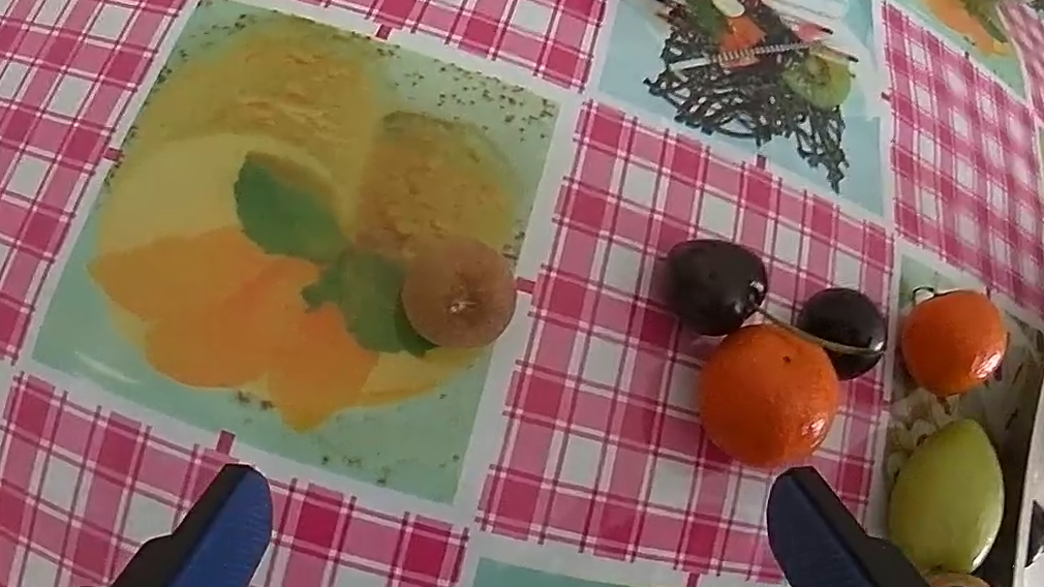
(1) To reach the green mango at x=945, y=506, which way would the kiwi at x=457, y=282 need to slide across the image, right or left?
Solution: Right
(2) Is the width of the kiwi small enough for fingers that open to 5 cm?
Solution: Yes
(3) To reach the kiwi in this image, which way should the green mango go vertically?
Solution: Up
